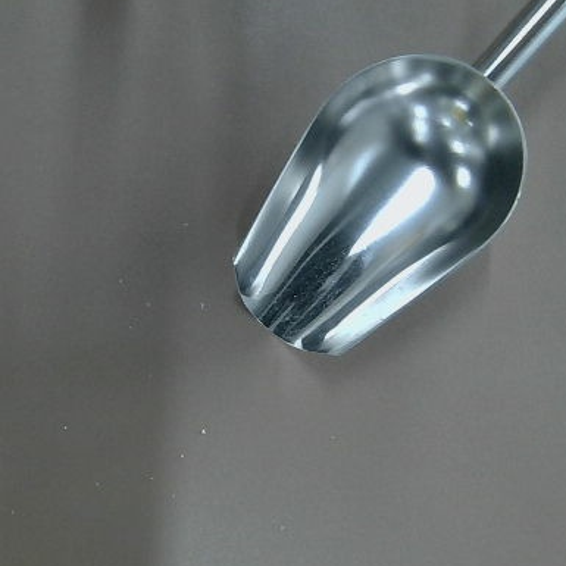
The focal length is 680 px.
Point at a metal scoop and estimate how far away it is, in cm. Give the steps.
Position in the image: (399, 183)
Edges: (346, 82), (517, 197)
Span in pixels = √((517 − 346)² + (197 − 82)²) = 206 px
Real span ≈ 9.0 cm
Depth = focal length × real span ÷ span in pixels = 680 × 9.0 ÷ 206 = 29.7 cm
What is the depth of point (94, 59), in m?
0.352
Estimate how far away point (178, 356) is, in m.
0.343
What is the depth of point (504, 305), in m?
0.336
